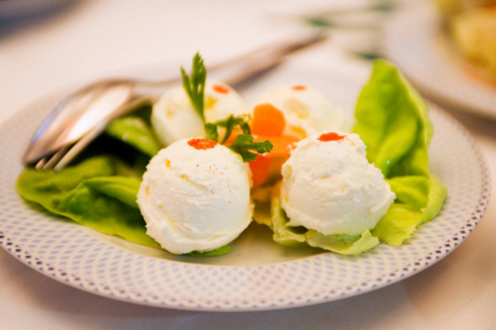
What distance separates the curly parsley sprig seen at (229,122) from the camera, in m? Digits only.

0.295

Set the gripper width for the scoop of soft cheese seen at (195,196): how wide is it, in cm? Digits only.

4.9

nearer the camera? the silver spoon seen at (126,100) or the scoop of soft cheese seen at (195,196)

scoop of soft cheese

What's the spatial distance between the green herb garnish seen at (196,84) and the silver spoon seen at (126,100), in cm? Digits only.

4.9

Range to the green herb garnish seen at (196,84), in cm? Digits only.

31.2

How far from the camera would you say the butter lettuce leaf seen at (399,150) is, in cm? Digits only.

31.3

